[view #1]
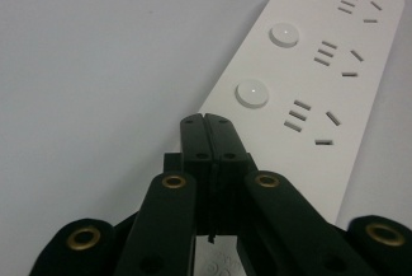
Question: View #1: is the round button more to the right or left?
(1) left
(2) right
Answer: (2) right

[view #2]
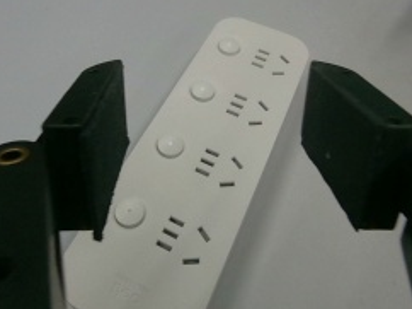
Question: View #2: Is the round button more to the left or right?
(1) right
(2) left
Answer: (2) left

